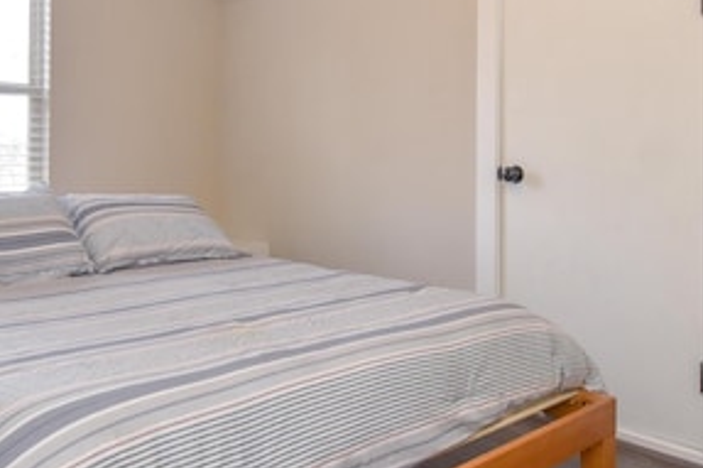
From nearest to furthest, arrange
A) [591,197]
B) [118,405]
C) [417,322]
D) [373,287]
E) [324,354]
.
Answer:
[118,405] → [324,354] → [417,322] → [373,287] → [591,197]

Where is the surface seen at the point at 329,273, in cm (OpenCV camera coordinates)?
(-9, 14, 266)

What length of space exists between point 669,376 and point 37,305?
7.13 ft

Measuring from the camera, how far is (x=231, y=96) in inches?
165

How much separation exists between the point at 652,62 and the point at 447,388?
1547 mm

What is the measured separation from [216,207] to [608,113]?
2450 millimetres

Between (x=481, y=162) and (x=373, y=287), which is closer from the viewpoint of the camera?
(x=373, y=287)

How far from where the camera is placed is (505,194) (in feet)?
9.98

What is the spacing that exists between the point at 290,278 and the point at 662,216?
1.36m

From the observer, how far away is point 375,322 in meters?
1.89

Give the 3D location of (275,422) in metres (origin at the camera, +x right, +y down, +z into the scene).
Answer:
(-0.15, 0.36, 1.39)

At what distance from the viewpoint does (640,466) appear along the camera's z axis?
8.47 feet

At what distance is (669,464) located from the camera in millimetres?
2609

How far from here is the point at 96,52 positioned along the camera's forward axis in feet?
11.9

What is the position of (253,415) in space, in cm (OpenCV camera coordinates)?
(-19, 34, 137)

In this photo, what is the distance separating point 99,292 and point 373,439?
116 cm

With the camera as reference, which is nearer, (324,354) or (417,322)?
(324,354)

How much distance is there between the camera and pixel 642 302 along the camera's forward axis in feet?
8.85

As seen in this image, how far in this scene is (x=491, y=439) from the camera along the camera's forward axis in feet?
8.40

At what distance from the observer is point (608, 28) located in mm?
2669

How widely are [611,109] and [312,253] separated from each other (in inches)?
69.8

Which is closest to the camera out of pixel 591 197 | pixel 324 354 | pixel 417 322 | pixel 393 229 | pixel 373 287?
pixel 324 354
